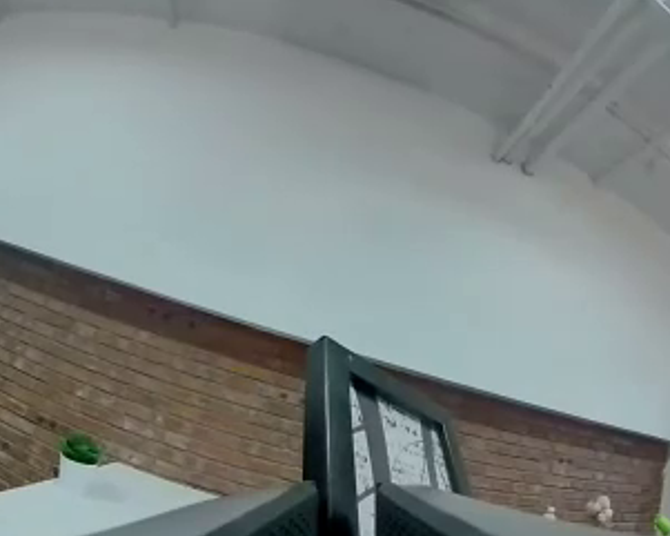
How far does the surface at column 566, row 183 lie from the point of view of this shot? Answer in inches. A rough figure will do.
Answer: Close to 76in.
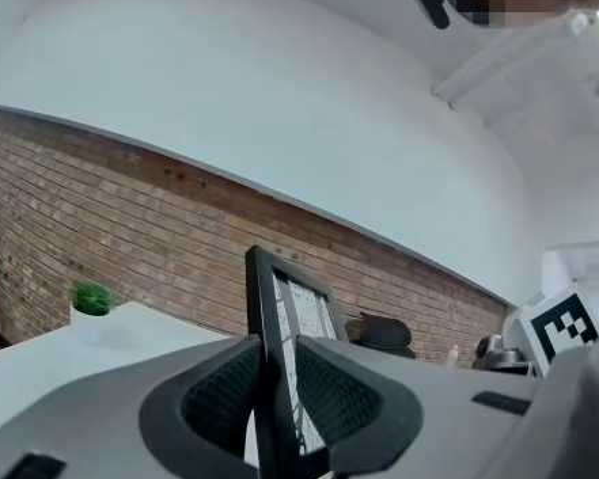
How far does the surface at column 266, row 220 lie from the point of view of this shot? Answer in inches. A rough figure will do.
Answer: Close to 37in.
